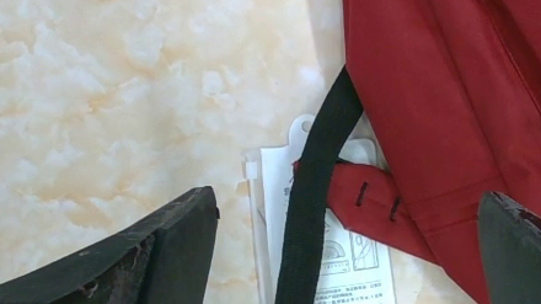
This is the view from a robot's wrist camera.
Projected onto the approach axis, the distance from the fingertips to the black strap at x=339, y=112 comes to 143 mm.
